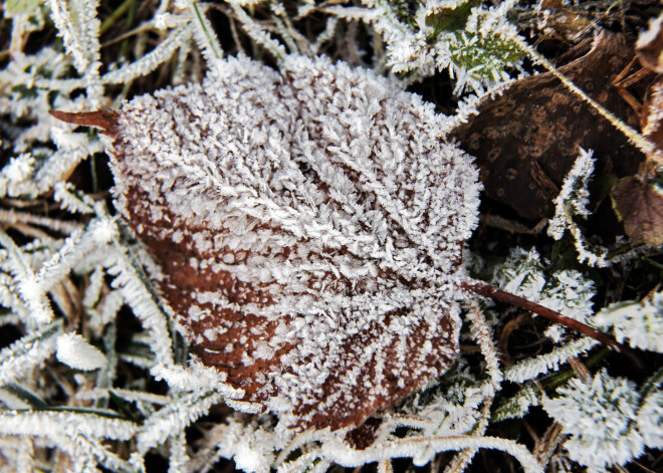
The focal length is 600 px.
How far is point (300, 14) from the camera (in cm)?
11.1
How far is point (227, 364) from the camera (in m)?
0.09
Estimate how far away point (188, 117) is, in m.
0.09
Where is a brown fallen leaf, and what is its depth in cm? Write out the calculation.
Location: (551, 130)
Endpoints: (485, 184), (632, 57)
Size in pixels = sqrt((632 - 485)^2 + (184 - 57)^2) = 194 px
Physical size ≈ 3.1 cm
Distance from the camera = focal length * physical size / size in pixels = 600 * 3.1 / 194 = 9.6 cm
